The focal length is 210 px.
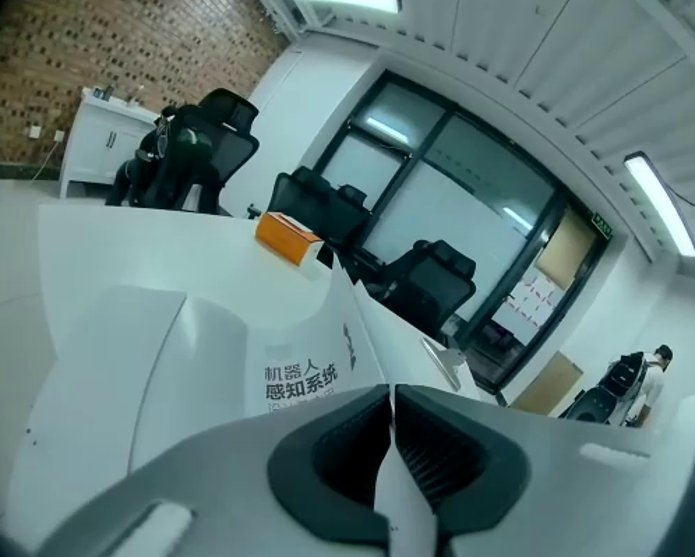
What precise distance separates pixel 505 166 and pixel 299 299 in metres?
2.60

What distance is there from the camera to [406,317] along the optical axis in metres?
1.38

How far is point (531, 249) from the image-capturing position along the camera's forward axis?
5.765ft

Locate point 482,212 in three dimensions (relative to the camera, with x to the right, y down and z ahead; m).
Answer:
(1.429, -0.735, 1.922)

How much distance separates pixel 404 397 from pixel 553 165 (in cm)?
282.1

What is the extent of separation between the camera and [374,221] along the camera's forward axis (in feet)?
7.43

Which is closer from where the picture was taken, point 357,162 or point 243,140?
point 243,140

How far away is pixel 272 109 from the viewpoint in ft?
6.89

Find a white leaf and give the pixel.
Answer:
(406, 493)

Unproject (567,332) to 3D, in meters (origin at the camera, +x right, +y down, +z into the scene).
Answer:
(2.376, 0.602, 1.492)

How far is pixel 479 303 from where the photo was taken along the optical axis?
6.747ft

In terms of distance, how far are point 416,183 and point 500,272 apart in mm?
1376

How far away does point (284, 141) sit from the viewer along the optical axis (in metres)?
2.11

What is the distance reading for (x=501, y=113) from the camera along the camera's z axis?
1.42 m

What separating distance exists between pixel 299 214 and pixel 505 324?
2.46 meters

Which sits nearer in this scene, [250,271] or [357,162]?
[250,271]

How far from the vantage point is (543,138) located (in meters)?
1.26

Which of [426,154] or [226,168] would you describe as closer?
[226,168]
